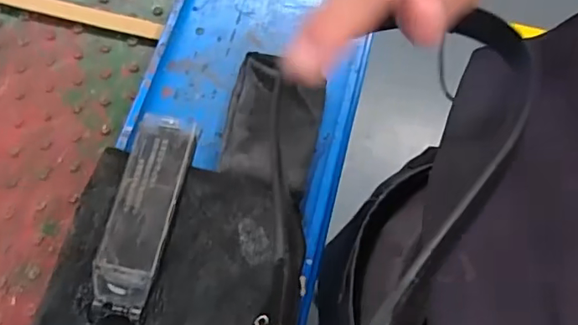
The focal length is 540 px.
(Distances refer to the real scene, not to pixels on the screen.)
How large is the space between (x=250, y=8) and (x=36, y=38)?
0.233 m

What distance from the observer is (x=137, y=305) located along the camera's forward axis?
0.382 m

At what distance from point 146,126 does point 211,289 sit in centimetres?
13.7

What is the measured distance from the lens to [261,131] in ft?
1.604

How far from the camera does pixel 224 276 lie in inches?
15.51

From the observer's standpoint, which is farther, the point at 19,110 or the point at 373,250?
the point at 19,110

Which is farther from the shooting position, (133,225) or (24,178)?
(24,178)

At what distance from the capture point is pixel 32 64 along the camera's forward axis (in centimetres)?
56.7

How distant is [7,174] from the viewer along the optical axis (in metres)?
0.516

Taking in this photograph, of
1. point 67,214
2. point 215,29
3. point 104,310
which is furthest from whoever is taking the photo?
point 215,29

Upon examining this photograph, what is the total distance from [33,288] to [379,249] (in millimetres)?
305

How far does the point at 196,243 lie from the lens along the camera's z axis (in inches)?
16.02

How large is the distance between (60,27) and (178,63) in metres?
0.147

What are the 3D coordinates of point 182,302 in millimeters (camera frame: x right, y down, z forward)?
(-76, 100, 388)

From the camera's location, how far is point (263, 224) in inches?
16.22

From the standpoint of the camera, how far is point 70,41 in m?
0.575

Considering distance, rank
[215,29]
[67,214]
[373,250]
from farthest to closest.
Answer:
[215,29]
[67,214]
[373,250]

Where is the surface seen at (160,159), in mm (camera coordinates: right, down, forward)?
(-99, -2, 412)

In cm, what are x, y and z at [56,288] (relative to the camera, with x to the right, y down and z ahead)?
(-16.8, 9.1, 39.0)

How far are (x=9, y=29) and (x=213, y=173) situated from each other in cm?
31.9

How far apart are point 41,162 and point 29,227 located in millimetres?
64

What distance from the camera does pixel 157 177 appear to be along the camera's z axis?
1.335ft
